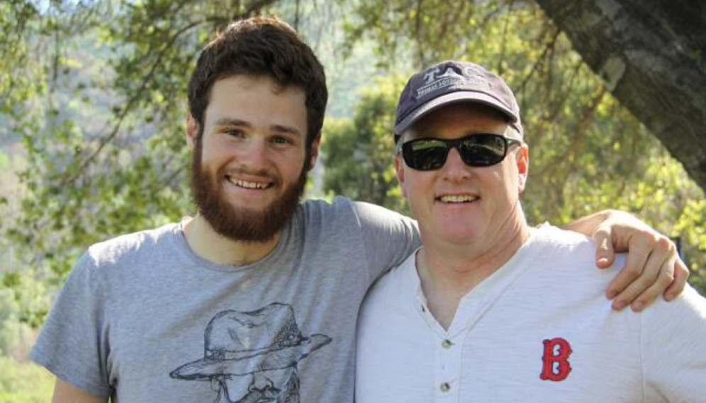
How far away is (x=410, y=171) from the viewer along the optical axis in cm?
281

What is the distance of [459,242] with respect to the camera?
2.72 m

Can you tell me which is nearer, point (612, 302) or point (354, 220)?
point (612, 302)

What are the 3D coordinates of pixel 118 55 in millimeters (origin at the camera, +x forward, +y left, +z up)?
(7633, 2088, 1301)

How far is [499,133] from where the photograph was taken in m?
2.76

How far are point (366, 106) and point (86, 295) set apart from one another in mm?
19471

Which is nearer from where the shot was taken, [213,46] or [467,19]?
[213,46]

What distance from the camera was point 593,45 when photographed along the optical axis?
481 centimetres

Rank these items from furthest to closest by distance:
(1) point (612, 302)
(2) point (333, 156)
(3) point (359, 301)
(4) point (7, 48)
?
(2) point (333, 156) → (4) point (7, 48) → (3) point (359, 301) → (1) point (612, 302)

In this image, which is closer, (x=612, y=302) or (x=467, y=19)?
(x=612, y=302)

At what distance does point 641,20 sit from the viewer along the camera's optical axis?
461cm

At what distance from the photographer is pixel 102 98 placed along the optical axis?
9.56 m

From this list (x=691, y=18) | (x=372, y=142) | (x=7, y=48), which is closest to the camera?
(x=691, y=18)

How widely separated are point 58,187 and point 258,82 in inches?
182

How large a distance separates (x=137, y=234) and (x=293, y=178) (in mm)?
616

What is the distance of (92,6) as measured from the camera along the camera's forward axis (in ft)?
22.1

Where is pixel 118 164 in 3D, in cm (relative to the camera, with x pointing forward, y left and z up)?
(726, 199, 31)

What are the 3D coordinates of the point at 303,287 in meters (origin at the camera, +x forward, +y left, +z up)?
(2.95, 0.17, -0.30)

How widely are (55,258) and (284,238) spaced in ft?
15.3

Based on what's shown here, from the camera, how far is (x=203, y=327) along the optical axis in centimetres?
281

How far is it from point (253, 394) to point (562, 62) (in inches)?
237

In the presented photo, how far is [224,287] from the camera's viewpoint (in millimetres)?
2859

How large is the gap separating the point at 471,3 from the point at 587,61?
2837 mm
